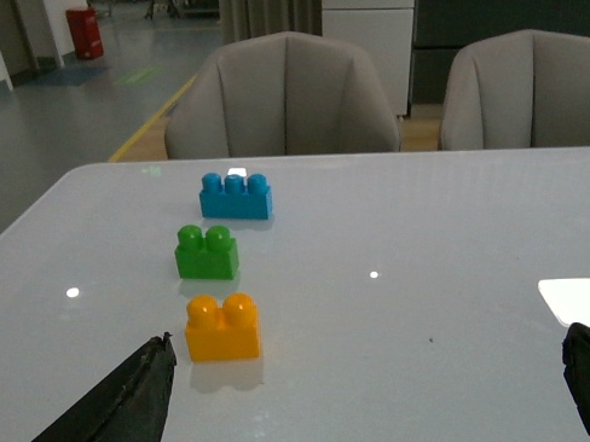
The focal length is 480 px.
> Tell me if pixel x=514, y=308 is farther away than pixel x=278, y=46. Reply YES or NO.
NO
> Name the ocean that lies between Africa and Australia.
The Indian Ocean lies between Africa and Australia.
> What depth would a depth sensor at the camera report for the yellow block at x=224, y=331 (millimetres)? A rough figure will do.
426 mm
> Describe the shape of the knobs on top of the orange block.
Round.
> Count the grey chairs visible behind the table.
Two chairs.
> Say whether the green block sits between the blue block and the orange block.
Yes, it does.
